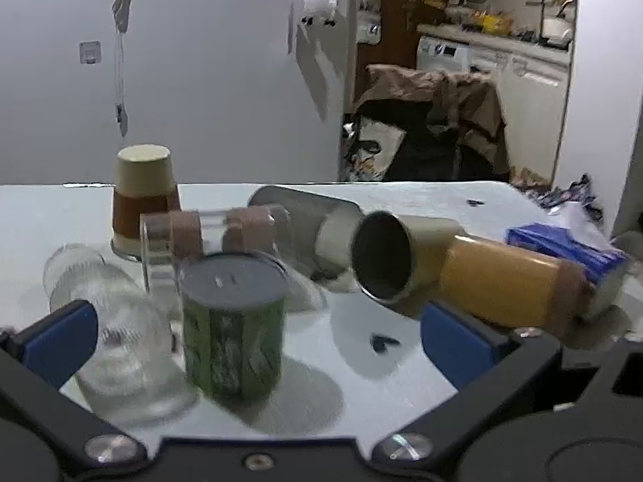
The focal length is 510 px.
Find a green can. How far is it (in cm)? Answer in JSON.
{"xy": [231, 294], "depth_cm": 30.9}
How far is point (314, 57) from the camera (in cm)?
126.4
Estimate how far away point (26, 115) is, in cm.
122.8
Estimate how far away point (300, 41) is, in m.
1.245
